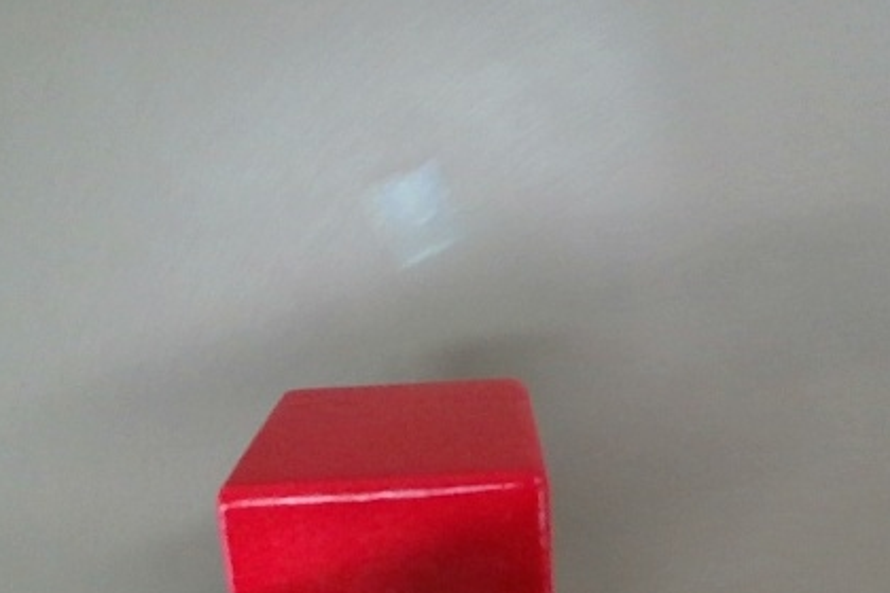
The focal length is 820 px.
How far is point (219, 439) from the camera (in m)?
0.29
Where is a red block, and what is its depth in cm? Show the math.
Location: (384, 509)
Edges: (230, 579), (549, 564)
Apparent size = sqrt((549 - 230)^2 + (579 - 564)^2) = 319 px
Physical size: about 5.0 cm
Depth = focal length * physical size / apparent size = 820 * 5.0 / 319 = 12.9 cm
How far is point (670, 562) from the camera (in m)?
0.31
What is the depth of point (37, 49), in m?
0.27
